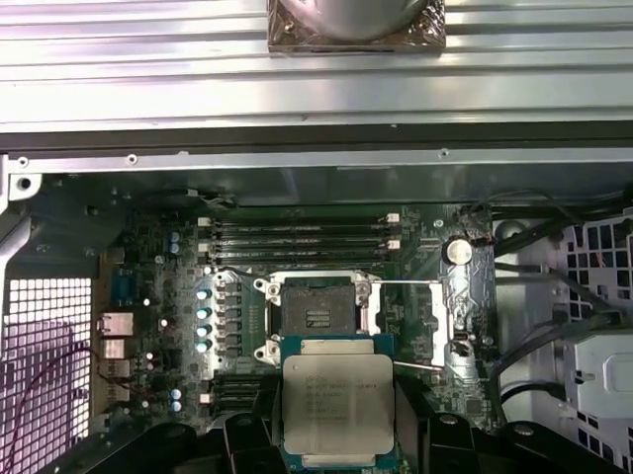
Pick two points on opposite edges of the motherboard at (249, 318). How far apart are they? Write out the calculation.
Real span ≈ 30.2 cm
Endpoints: (101, 320), (494, 316)
Apparent span = √((494 - 101)² + (320 - 316)²) = 393 px
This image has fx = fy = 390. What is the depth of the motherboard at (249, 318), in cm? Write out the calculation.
Distance = focal length × real span / apparent span = 390 × 30.2 / 393 = 30.0 cm
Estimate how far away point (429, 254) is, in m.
0.317
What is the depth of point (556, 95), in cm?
34.7
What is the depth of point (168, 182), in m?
0.249
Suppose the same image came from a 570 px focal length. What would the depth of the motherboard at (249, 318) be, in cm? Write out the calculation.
Distance = focal length × real span / apparent span = 570 × 30.2 / 393 = 43.8 cm
